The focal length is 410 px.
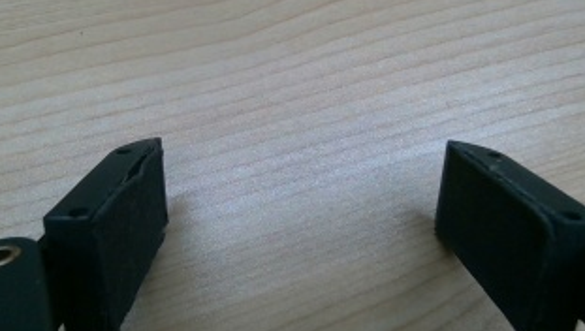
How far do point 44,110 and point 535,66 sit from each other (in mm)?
154

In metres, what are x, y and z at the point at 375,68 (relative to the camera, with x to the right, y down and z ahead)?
(0.026, -0.031, 0.131)

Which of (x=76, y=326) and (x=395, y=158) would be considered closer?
(x=76, y=326)

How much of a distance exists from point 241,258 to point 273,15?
83mm

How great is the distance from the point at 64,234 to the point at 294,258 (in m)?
0.057

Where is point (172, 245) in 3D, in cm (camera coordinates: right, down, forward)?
(-3.0, 2.0, 10.0)

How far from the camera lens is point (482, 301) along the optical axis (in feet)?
0.330

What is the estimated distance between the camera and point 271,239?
10.3 cm

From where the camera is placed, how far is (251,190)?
0.109 m

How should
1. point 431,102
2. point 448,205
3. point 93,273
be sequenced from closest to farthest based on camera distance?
point 93,273, point 448,205, point 431,102

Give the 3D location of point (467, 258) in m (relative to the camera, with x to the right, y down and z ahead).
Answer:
(0.036, 0.019, 0.087)

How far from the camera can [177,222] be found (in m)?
0.103

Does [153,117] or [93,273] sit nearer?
[93,273]

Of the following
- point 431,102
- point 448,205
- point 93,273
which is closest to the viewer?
point 93,273

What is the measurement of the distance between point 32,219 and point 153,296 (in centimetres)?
3.8

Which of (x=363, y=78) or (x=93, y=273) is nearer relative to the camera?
(x=93, y=273)

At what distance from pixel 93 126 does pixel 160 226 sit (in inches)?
1.70

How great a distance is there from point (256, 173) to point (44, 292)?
67 mm

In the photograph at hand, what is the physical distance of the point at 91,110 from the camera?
116 mm

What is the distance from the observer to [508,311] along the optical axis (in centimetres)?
7.1

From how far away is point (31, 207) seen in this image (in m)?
0.101

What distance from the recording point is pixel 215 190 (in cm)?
10.8

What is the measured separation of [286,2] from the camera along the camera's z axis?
141 millimetres
